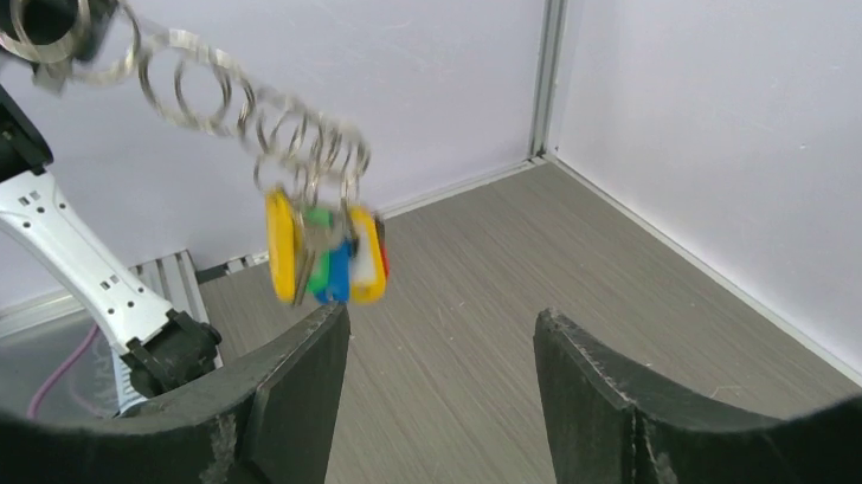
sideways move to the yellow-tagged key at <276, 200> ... 6.1 cm left.
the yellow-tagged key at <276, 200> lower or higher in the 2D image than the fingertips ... Higher.
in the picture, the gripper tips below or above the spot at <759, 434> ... Above.
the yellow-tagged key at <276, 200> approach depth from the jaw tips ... 5.6 cm.
